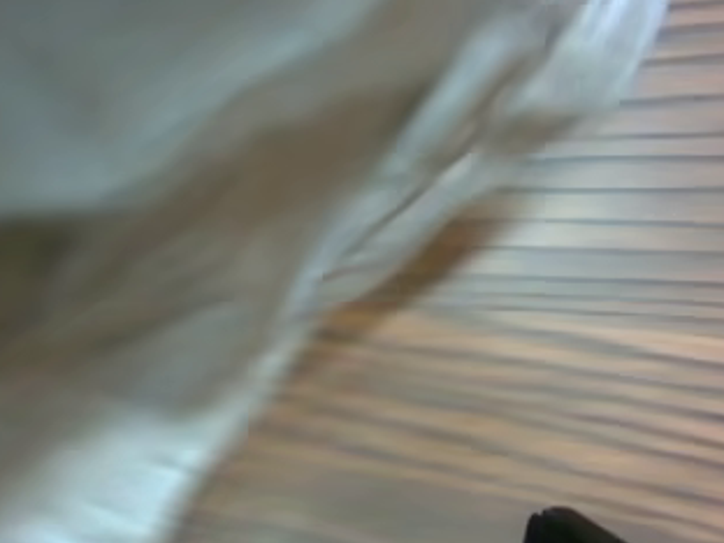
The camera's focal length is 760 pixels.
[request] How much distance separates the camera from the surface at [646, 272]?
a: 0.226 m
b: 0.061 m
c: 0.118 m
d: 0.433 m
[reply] a: 0.226 m
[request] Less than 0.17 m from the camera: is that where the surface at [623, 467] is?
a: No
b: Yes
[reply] a: No
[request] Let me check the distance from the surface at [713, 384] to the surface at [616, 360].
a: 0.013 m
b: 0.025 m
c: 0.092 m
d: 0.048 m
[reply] b: 0.025 m
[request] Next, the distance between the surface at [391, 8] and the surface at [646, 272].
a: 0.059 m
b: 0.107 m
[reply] b: 0.107 m
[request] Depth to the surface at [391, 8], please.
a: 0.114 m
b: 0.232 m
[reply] b: 0.232 m
